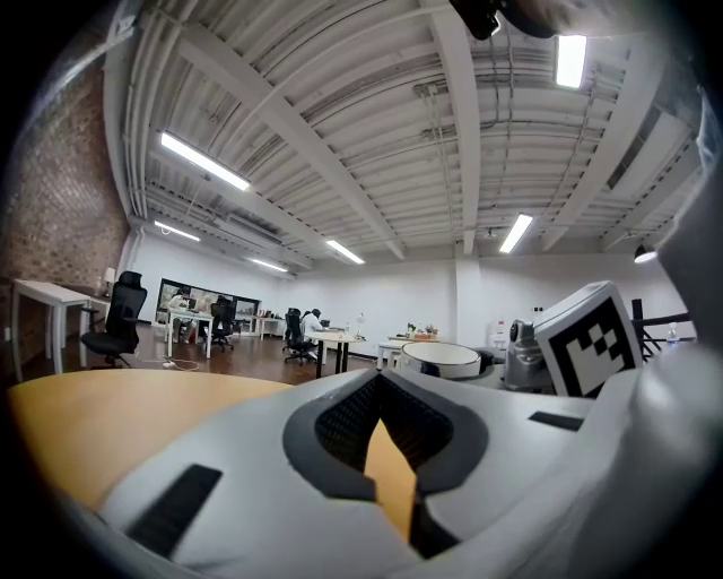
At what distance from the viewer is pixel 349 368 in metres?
3.003

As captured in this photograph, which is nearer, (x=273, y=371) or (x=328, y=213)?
(x=273, y=371)

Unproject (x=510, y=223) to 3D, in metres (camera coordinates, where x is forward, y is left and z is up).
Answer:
(2.598, -2.639, 1.223)

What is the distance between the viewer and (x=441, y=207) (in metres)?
2.576

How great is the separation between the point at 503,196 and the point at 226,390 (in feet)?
11.303

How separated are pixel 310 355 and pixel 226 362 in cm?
147.5

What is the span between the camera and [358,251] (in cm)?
451.6

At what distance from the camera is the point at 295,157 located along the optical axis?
1715 mm

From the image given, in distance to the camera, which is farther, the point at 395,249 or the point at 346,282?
the point at 346,282

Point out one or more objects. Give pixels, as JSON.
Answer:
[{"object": "cup", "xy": [442, 357]}, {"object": "marker cube", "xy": [582, 338]}]

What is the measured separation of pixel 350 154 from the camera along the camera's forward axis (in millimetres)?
1716

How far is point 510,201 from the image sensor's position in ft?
6.886

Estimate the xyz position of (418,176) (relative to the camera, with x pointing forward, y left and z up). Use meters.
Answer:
(2.001, -0.633, 1.478)

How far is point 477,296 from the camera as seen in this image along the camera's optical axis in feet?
10.847

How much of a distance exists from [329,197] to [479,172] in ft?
6.981

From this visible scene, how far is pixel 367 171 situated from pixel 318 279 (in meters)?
3.491

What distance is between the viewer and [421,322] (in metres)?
3.742

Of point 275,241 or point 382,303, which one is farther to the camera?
point 382,303
